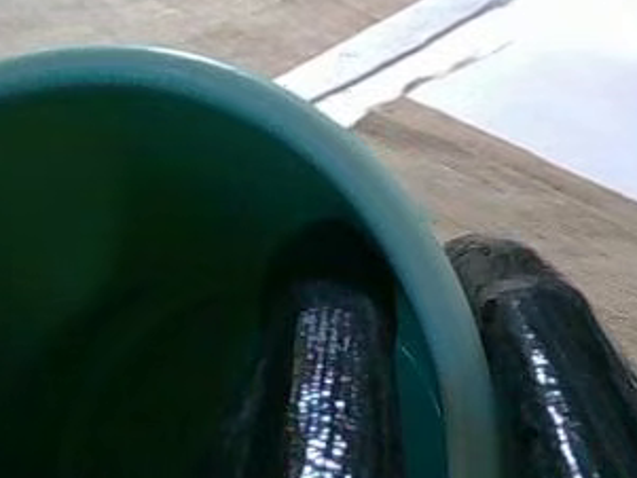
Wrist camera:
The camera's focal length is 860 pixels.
Distance of the spot at (525, 178) relative to the spot at (26, 339)? (Unit: millimetres) Number only.
=> 171
Could you estimate how far the spot at (532, 113) is from the camera? (Unit: millimetres) Number only.
=> 277
i need the depth for the spot at (310, 350)
(Unit: millimetres) Number only.
=> 62
Where along the depth axis is the spot at (130, 415), counting from the camera? (Unit: millimetres) Number only.
=> 122
How much more depth does the spot at (525, 178) have than the spot at (238, 125)? (Unit: millimetres) Number only.
=> 173
